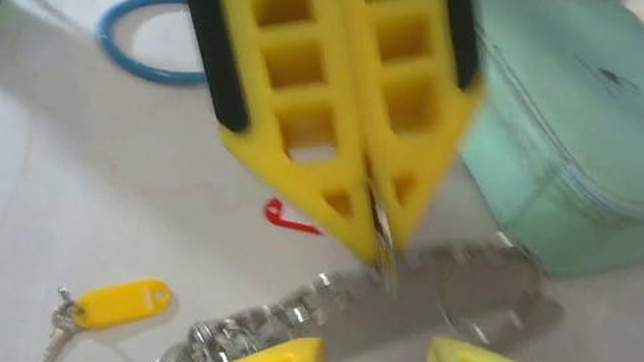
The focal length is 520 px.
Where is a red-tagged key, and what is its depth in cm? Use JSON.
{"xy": [273, 210], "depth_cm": 35.2}
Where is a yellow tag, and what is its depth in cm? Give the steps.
Pixel: (109, 306)
Edge pixels: (117, 285), (126, 321)
Size in the image = √((126 − 117)² + (321 − 285)²) = 37 px
Actual size ≈ 2.1 cm
Depth = focal length × actual size / size in the image = 520 × 2.1 / 37 = 29.5 cm
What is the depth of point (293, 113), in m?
0.10
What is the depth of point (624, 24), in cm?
50.6
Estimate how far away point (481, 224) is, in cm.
40.7
